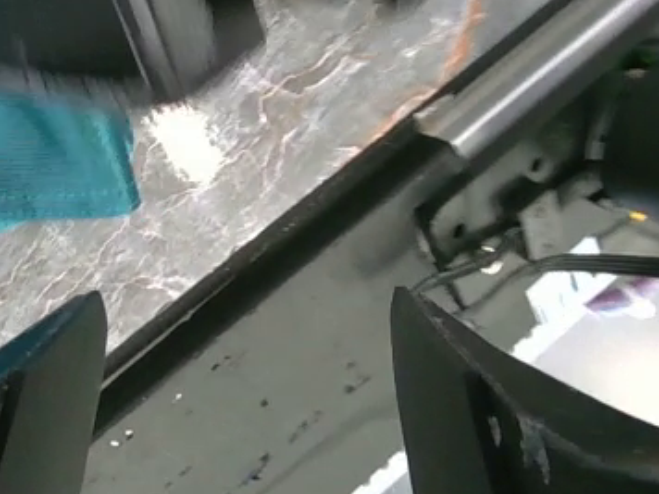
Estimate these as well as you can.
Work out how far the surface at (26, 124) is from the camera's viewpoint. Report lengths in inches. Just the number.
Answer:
7.2
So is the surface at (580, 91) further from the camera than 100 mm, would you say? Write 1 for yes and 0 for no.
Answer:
1
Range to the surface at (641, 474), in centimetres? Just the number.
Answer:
6.8
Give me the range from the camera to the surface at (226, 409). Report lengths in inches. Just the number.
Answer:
10.3
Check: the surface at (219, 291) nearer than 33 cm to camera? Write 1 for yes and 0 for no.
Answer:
1
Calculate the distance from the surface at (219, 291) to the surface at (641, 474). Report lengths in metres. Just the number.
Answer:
0.185
